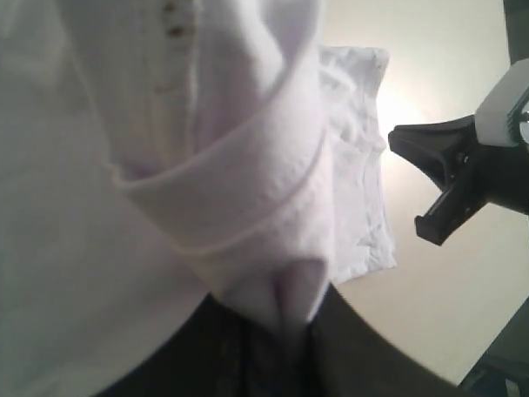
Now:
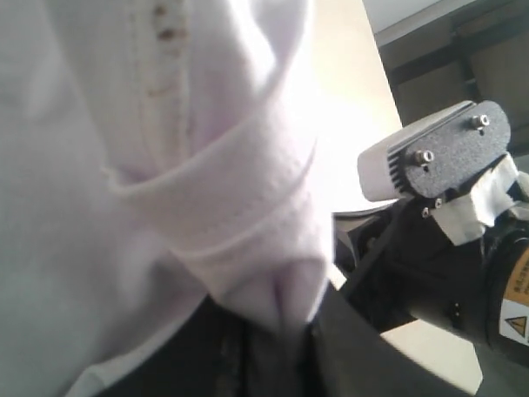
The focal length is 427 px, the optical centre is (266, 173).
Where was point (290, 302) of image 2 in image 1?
moved
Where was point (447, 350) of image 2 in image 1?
[519, 255]
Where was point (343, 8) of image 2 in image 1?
out of view
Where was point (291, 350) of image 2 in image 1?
on the gripper
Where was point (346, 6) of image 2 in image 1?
out of view
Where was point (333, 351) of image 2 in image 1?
on the gripper
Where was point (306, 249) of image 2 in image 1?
moved
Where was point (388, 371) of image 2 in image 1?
on the gripper
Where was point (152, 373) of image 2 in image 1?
on the gripper
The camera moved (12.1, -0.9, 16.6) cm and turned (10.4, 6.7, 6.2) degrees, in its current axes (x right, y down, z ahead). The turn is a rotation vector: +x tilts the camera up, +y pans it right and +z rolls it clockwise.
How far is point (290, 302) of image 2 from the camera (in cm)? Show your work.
Same point in image 1: it moved, so can't triangulate
Depth by eye ≈ 7.7 cm
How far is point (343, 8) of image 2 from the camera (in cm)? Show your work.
Same point in image 1: out of view, so can't triangulate
Depth by eye ≈ 63.9 cm
